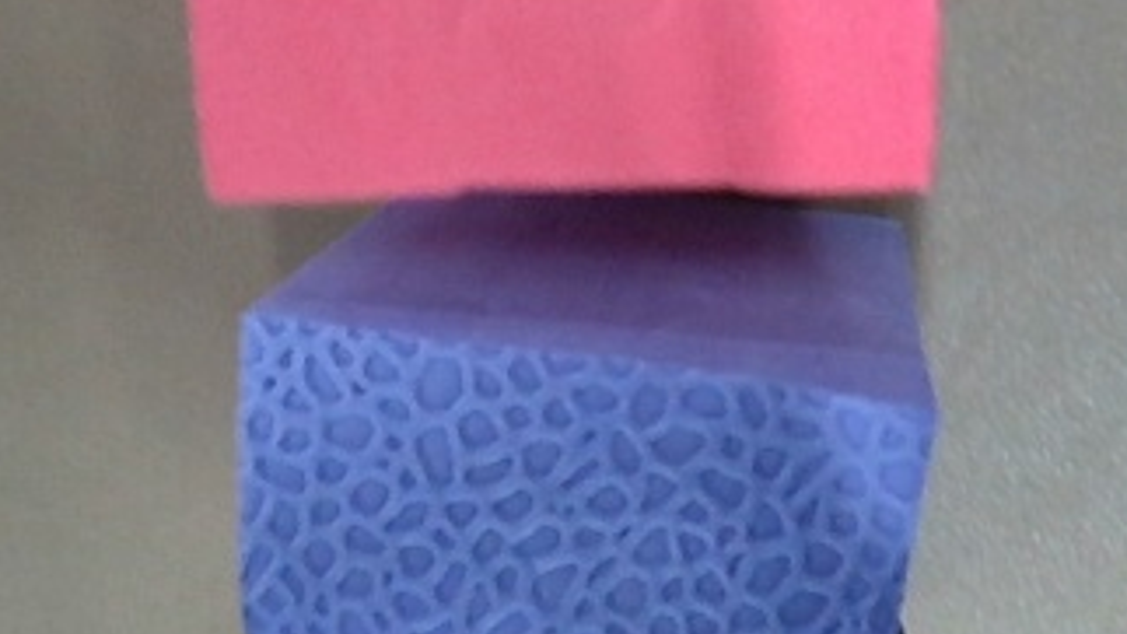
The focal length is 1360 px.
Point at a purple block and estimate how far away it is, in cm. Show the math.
Location: (586, 453)
Edge pixels: (243, 583), (901, 583)
Size in pixels = 901 − 243 = 658 px
Real size ≈ 5.7 cm
Depth = focal length × real size ÷ size in pixels = 1360 × 5.7 ÷ 658 = 11.8 cm
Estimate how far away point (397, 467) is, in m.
0.115
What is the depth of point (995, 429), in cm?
17.9
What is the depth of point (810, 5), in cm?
10.1
